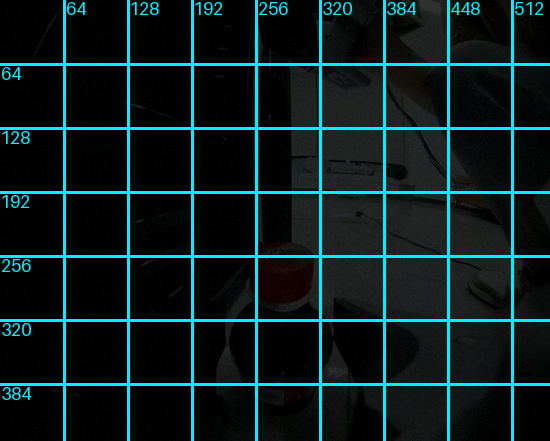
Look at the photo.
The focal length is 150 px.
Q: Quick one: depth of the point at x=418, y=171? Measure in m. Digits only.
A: 2.16
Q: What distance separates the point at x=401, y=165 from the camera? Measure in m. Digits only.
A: 2.17
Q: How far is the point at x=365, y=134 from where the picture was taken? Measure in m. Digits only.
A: 2.46
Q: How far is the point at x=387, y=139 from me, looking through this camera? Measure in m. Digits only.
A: 2.34
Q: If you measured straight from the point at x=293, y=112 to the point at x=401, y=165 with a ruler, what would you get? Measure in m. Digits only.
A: 2.38
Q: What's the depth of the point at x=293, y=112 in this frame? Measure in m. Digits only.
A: 2.78
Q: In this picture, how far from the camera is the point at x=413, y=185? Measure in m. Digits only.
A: 2.07
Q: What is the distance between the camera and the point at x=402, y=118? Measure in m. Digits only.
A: 2.13
